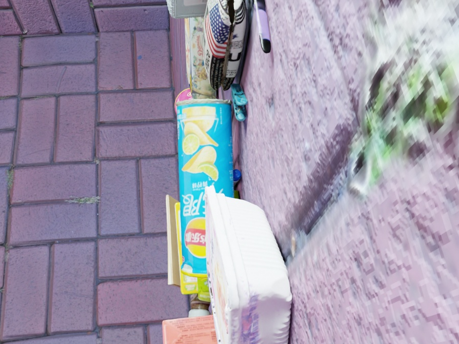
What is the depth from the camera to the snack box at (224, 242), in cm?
66.6
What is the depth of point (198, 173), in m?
0.545
